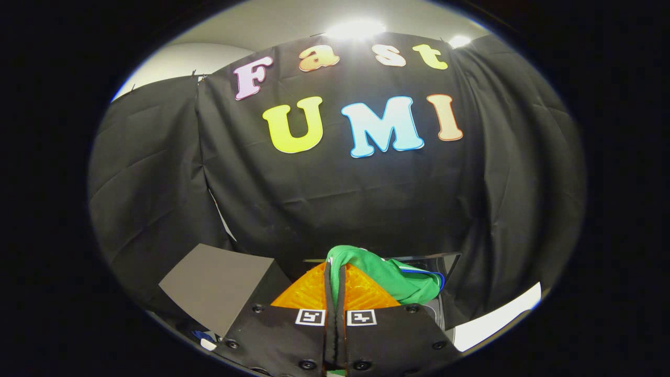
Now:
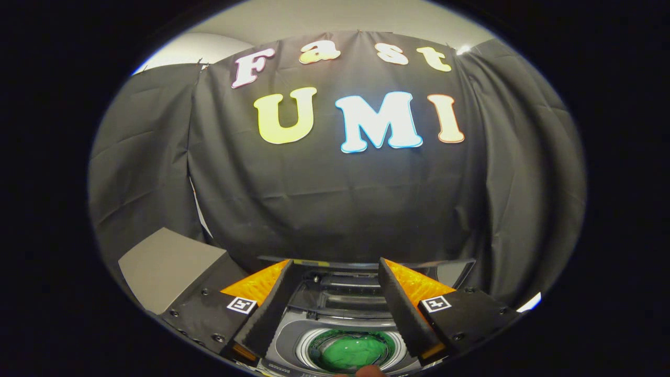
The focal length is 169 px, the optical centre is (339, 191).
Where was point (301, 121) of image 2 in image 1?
[311, 130]
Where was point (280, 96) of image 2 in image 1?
[288, 107]
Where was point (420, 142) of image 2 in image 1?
[421, 144]
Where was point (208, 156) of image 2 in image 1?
[224, 169]
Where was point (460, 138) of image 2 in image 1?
[459, 135]
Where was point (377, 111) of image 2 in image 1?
[380, 117]
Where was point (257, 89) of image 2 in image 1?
[262, 100]
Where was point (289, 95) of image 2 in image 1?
[296, 105]
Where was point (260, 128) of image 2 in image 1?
[273, 139]
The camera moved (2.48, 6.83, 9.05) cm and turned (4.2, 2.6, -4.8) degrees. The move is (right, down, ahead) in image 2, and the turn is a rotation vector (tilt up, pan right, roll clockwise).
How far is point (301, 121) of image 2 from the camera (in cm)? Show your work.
Same point in image 1: (311, 130)
Lens distortion: too large to triangulate
Estimated depth ≈ 68.4 cm
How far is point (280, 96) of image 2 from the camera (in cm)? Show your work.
Same point in image 1: (288, 107)
Lens distortion: too large to triangulate
Estimated depth ≈ 65.2 cm
